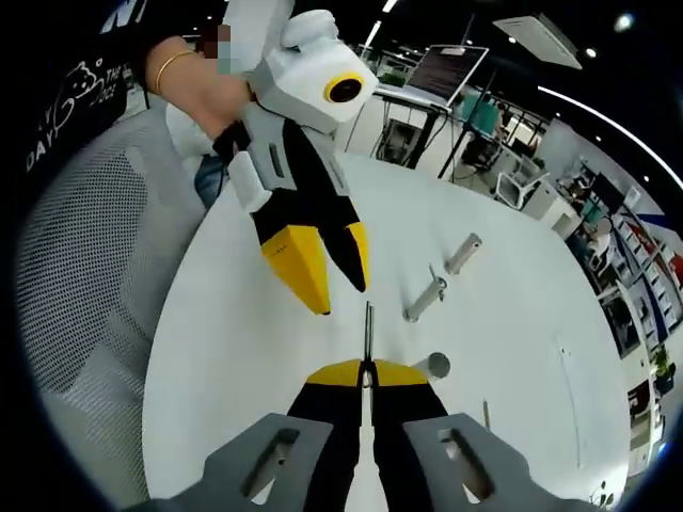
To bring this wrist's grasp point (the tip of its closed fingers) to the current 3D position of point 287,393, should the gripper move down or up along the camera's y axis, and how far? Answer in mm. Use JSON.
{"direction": "down", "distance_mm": 44}

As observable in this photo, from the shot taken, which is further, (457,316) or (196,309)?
(457,316)

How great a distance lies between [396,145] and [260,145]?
248.1 centimetres

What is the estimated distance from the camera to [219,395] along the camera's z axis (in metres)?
0.132

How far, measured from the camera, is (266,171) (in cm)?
10.4

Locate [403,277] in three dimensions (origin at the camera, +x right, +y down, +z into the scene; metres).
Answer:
(0.058, 0.021, 0.270)

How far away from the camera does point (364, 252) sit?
0.154m

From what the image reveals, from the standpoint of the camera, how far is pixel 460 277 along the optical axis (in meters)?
0.301

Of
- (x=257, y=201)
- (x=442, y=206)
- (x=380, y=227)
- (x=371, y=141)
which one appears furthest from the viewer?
(x=371, y=141)

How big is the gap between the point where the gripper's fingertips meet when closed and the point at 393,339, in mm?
93

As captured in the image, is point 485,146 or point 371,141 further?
point 485,146

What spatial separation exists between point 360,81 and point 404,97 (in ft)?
1.488

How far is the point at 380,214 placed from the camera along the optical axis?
344 millimetres

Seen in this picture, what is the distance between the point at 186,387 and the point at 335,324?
15.2 cm

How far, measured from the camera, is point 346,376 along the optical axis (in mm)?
93

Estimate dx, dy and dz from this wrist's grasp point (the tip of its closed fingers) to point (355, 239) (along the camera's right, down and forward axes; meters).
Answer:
(-0.004, -0.076, 0.025)

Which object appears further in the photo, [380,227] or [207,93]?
[380,227]

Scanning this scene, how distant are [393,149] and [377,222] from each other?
7.491ft

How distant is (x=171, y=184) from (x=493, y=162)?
13.982 feet

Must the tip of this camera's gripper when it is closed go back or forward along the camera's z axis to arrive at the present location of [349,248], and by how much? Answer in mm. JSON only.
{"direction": "forward", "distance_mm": 20}

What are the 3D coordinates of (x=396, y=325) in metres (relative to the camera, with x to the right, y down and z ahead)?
(0.041, 0.067, 0.223)

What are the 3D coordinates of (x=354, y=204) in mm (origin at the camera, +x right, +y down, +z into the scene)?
(-2, -87, 343)

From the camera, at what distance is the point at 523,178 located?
8.360ft

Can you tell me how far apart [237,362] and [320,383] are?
11.5 centimetres

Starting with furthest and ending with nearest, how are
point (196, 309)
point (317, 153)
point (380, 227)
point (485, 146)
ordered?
point (485, 146) → point (380, 227) → point (196, 309) → point (317, 153)

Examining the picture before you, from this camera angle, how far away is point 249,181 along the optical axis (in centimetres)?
10.2

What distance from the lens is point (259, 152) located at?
0.103 meters
